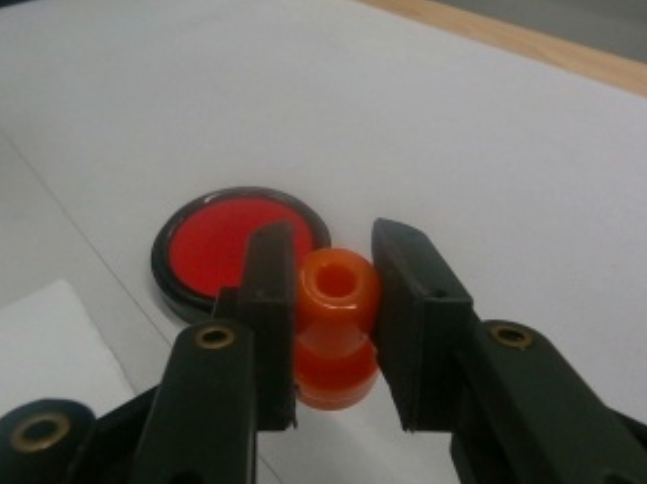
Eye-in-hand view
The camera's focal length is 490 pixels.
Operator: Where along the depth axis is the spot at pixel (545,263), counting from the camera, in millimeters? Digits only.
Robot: 198
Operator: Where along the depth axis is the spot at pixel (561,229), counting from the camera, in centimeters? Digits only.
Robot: 21.2
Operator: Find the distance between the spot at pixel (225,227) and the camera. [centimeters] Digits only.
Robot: 19.2
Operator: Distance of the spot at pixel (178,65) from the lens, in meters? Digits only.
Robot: 0.323
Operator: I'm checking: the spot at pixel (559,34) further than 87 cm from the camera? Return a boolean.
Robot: True
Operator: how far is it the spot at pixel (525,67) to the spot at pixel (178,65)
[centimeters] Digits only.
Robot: 23.1
